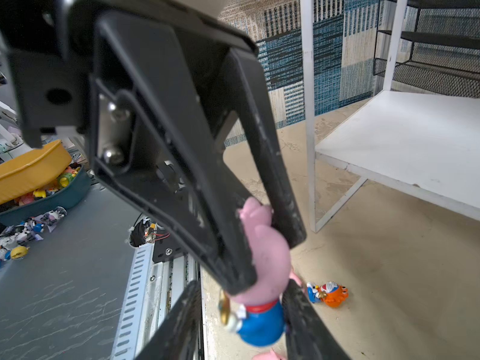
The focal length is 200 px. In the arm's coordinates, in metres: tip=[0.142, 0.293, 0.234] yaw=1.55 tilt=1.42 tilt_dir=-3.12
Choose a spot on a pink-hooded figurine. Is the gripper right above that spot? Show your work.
Pink-hooded figurine: at (260, 329)
Going straight down, the gripper lands at: (240, 293)
Error right in the image ≈ 0.009 m
Error up in the image ≈ -0.018 m
Image right, in the arm's axes = (cos(yaw), sin(yaw)) = (cos(1.55), sin(1.55)) = (0.021, 1.000)
Image up, in the arm's axes = (-sin(yaw), cos(yaw)) = (-1.000, 0.021)
Move = error right * image right + error up * image up = 0.009 * (0.021, 1.000) + (-0.018) * (-1.000, 0.021) = (0.018, 0.009) m
Goal = tip + move = (0.142, 0.293) + (0.018, 0.009) = (0.160, 0.302) m
Distance to move = sqrt(0.018^2 + 0.009^2) = 0.02012 m
Lined up (within 0.02 m)? 0.02012 >= 0.02, so no
